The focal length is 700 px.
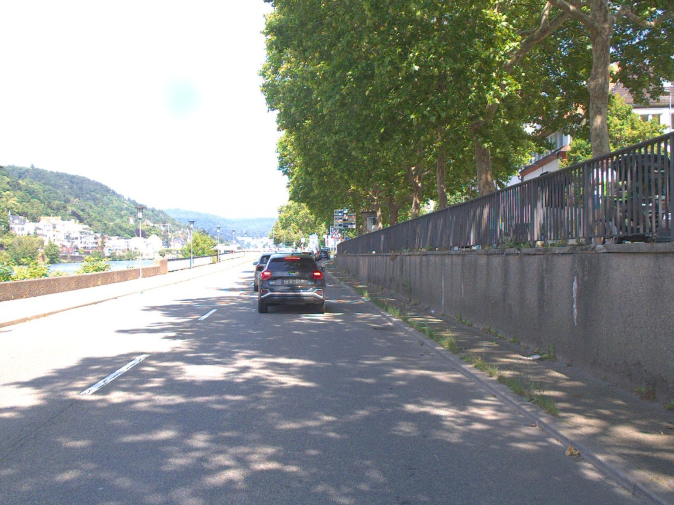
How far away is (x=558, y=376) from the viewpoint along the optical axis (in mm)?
8272

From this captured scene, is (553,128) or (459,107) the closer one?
(459,107)

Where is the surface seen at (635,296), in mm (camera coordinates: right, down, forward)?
(3049, 425, 7319)

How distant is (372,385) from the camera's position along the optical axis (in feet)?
27.4

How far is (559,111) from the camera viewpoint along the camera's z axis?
2973 centimetres

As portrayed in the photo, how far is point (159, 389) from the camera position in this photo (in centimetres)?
800

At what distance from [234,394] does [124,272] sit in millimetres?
33392

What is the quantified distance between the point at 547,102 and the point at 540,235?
22653 millimetres

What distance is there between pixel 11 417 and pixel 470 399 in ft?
15.3

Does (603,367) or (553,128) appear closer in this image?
(603,367)

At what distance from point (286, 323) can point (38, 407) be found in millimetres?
8999

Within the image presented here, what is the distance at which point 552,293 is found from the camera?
380 inches

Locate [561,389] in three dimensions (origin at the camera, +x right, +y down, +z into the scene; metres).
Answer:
(2.36, 1.37, 7.49)

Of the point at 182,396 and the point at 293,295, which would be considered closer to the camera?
the point at 182,396

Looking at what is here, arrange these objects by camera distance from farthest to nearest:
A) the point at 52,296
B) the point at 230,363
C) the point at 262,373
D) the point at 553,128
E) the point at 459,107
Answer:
the point at 553,128 → the point at 52,296 → the point at 459,107 → the point at 230,363 → the point at 262,373

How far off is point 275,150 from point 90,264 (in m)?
28.6

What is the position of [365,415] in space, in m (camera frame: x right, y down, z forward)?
(0.27, 1.50, 6.83)

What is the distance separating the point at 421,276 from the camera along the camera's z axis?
65.3ft

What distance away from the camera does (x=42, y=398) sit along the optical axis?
748 centimetres

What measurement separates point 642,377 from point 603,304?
113cm

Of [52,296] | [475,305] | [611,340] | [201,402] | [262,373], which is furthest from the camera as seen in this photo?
[52,296]

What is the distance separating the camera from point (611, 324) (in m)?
7.85

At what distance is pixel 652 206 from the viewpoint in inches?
287
